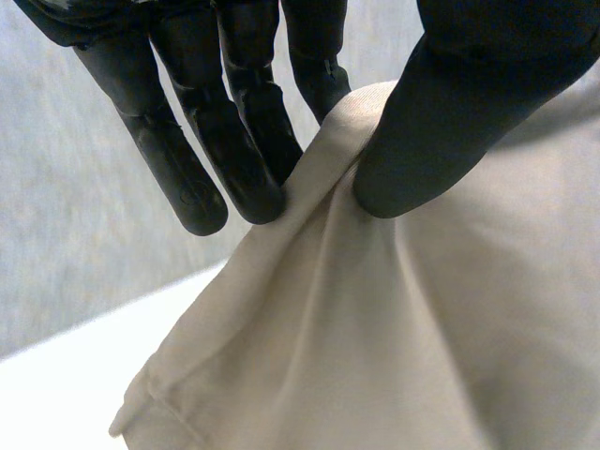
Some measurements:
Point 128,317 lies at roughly 54.4 centimetres from the camera.
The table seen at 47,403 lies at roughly 39.9 centimetres from the camera.
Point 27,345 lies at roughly 53.8 centimetres from the camera.
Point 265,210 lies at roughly 11.6 centimetres from the camera.
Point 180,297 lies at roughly 56.7 centimetres from the camera.
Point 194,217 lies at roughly 11.5 centimetres from the camera.
